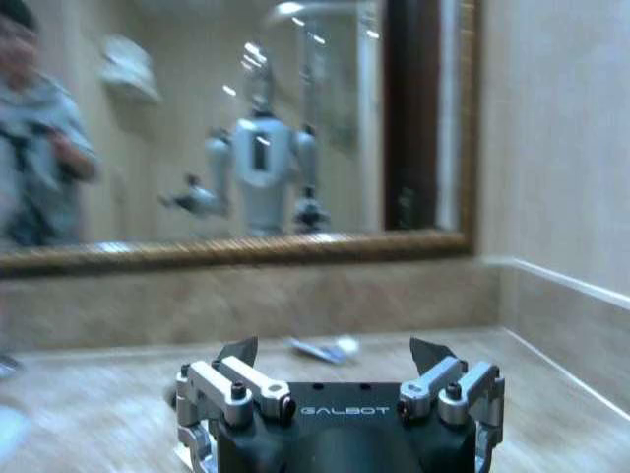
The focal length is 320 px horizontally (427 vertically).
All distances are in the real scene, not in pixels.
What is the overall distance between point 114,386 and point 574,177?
2.849ft

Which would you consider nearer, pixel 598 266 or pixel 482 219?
pixel 598 266

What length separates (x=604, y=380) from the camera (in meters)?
0.502

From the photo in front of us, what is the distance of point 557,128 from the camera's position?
1.953 feet

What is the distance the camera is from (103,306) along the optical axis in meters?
0.685

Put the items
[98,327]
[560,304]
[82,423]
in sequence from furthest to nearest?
[98,327], [560,304], [82,423]

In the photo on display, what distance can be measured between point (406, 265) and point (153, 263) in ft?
1.786

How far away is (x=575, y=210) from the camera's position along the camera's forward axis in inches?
22.21

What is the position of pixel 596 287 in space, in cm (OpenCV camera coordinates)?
(45.9, 5.6, 52.3)

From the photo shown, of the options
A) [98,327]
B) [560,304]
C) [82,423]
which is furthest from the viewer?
[98,327]

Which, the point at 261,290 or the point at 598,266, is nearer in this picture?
the point at 598,266

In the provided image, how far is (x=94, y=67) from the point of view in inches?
67.10

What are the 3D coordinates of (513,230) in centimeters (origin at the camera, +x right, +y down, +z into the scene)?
(44.4, -2.0, 72.1)

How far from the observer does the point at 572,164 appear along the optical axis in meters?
0.566

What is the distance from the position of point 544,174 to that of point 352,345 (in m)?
0.457

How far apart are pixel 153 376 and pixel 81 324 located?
22.1cm

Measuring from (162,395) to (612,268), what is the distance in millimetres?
747

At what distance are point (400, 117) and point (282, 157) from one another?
97.2 centimetres

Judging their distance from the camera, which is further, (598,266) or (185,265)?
(185,265)

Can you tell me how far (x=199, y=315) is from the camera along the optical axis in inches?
27.48

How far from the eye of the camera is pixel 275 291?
701 millimetres

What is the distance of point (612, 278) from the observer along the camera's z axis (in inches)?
19.57

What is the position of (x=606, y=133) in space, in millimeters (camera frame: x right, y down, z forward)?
(456, -128, 502)
